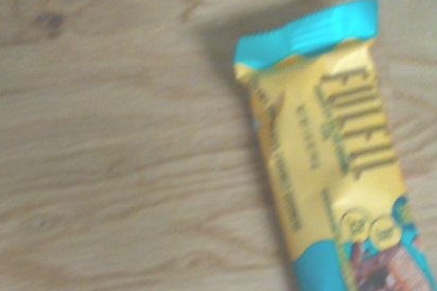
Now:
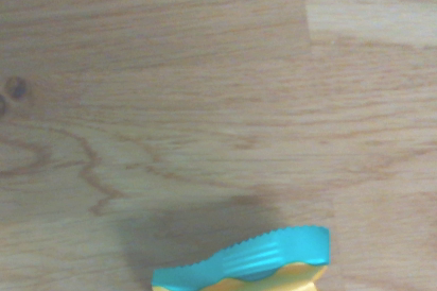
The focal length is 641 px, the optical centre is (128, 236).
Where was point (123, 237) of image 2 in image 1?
[203, 40]
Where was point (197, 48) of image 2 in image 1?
out of view
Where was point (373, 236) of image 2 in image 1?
[410, 23]
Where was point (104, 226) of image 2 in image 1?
[187, 33]
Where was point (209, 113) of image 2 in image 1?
out of view
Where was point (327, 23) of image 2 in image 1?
out of view
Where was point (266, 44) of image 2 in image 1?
out of view
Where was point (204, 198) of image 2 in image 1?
[267, 3]
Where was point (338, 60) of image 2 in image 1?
out of view
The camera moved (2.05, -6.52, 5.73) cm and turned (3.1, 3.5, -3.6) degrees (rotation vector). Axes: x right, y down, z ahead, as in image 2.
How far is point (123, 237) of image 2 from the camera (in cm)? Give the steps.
In image 1: (203, 40)
Lens distortion: small
Corrected for the turn = (203, 40) rotated by (-3.1, -3.5, 3.6) degrees = (174, 82)
Parallax in y = 82 − 237 = -155 px
Pixels from centre = 82 − 236 = -154 px
Depth = (focal length × move down − pixels from centre × move ahead) / parallax = (641 × (-6.52) − (-154) × 5.73) / (-155) = (-4179.32 − (-882.42)) / (-155) = -3296.9 / (-155) = 21.3 cm
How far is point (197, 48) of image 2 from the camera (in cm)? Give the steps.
In image 1: out of view, so can't triangulate
Depth ≈ 22.8 cm
